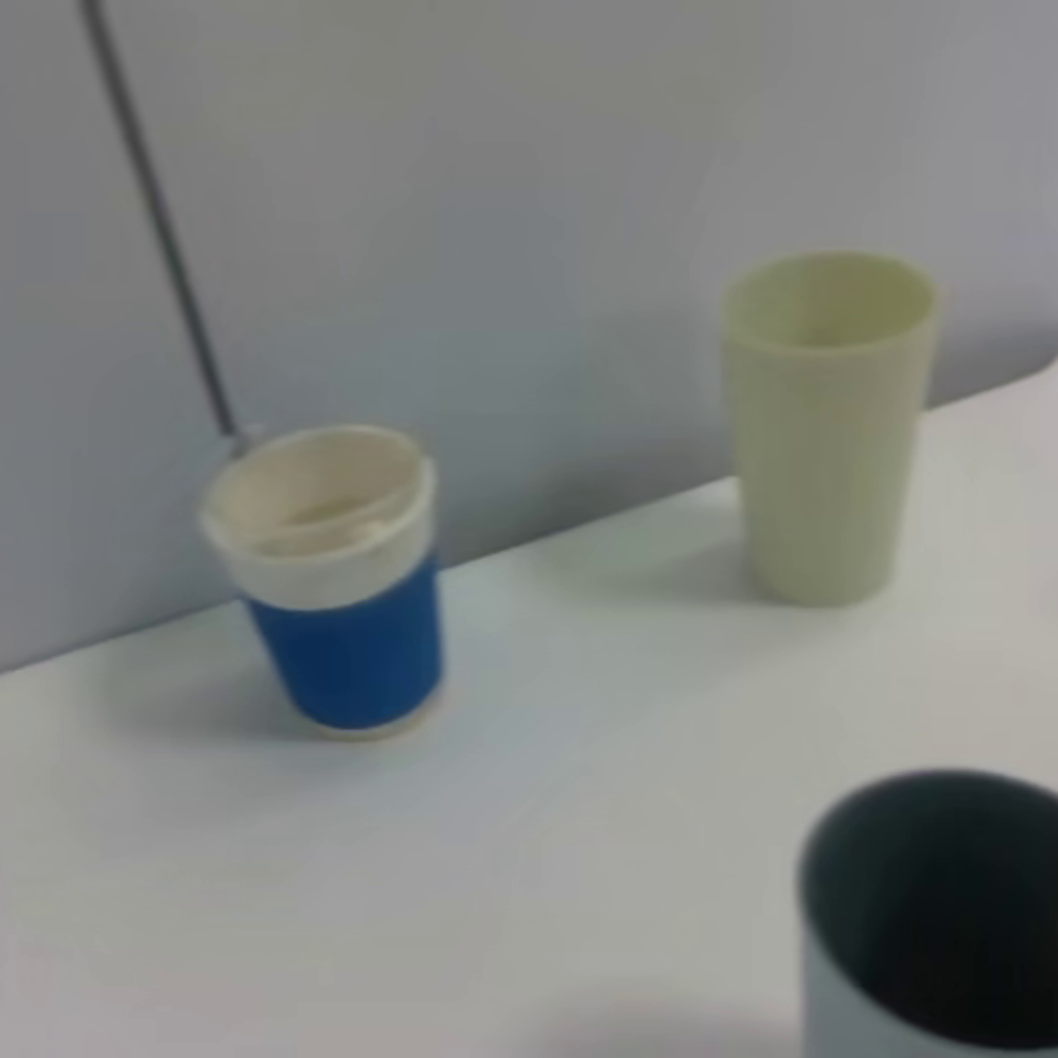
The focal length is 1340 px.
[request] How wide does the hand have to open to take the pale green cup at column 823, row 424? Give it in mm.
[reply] about 66 millimeters
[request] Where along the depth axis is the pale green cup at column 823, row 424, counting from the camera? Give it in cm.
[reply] about 49 centimeters
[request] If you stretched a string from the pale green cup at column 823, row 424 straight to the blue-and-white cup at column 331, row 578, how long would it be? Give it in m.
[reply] about 0.19 meters
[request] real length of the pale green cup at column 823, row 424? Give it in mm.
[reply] about 139 millimeters
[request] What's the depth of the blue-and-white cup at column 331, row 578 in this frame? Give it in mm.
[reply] about 462 millimeters
